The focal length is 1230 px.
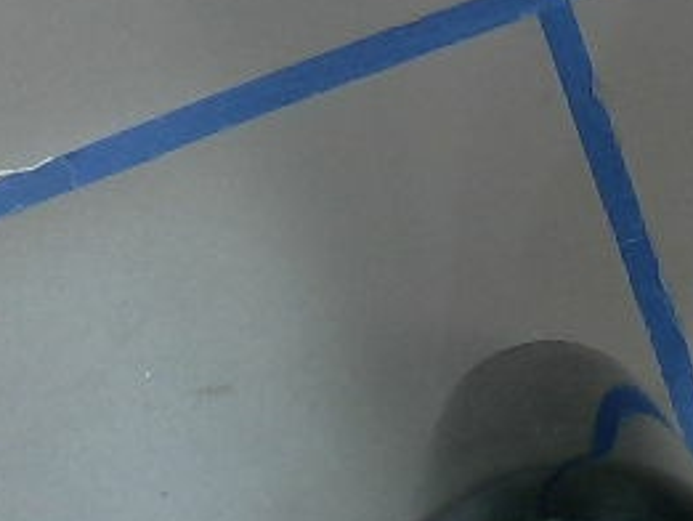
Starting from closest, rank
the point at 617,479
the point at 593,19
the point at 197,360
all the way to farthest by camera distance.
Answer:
the point at 617,479, the point at 593,19, the point at 197,360

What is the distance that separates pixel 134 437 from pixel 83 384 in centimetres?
2.1

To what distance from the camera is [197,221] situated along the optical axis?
361mm

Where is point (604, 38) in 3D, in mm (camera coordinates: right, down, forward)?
(73, -63, 344)

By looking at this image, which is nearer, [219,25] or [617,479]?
[617,479]

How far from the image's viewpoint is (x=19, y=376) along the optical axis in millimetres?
372

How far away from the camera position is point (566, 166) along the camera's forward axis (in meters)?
0.350

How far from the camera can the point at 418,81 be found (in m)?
0.350

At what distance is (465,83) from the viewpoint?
349 millimetres

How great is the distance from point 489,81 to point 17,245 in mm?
143

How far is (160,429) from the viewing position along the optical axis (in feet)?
1.216

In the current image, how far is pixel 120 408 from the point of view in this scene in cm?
37.1

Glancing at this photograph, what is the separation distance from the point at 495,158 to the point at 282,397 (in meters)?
0.094

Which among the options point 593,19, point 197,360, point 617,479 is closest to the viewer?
point 617,479

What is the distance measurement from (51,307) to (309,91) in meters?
0.097

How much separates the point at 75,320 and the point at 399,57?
12.0 cm

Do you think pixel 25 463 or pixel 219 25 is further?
pixel 25 463

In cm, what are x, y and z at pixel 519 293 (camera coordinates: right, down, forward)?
(5.0, 1.0, 35.6)

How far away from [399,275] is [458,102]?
0.052 metres

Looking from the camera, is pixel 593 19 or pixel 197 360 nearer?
pixel 593 19

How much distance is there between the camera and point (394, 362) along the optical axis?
362mm

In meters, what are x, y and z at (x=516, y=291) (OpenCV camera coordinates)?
(0.050, 0.009, 0.356)

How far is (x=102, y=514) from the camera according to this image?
1.234ft
